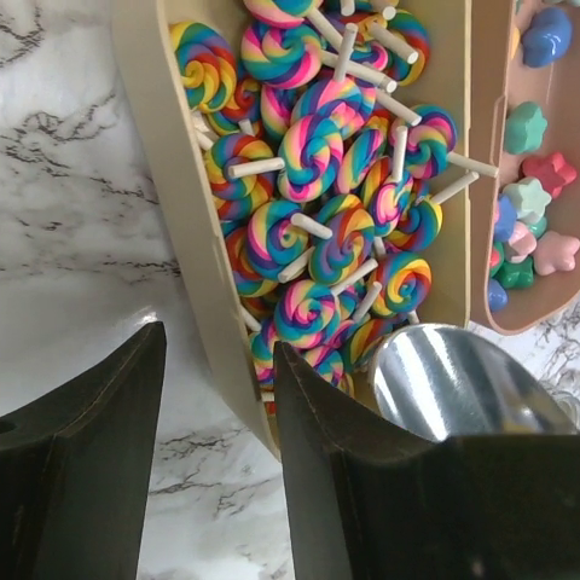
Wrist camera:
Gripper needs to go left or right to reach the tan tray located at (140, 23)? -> I'm going with left.
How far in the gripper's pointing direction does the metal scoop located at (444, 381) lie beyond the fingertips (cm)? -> 0.5 cm ahead.
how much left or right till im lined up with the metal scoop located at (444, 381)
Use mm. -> Something like 82 mm right.
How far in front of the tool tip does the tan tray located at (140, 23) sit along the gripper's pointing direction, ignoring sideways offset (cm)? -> That'd be 4.4 cm.
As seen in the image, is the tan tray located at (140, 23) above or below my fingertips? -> The tan tray located at (140, 23) appears above the fingertips in the image.
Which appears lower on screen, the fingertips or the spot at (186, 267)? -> In the photo, the fingertips appear lower than the spot at (186, 267).
